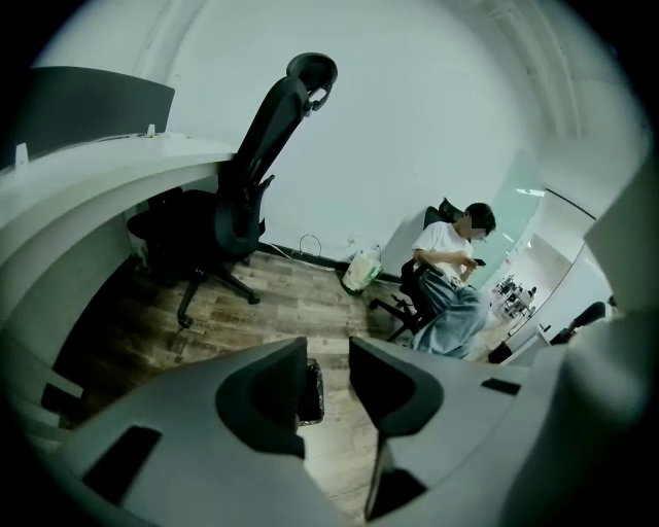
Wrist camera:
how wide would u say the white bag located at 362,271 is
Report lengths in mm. I'd say 227mm.
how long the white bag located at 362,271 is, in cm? Best guess, 35.4cm.
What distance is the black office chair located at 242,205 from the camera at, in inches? I'd estimate 21.5in.
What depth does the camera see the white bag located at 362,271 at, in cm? I'd estimate 121.4cm.
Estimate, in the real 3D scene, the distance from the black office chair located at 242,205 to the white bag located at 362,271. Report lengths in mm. Straight line: 952mm.
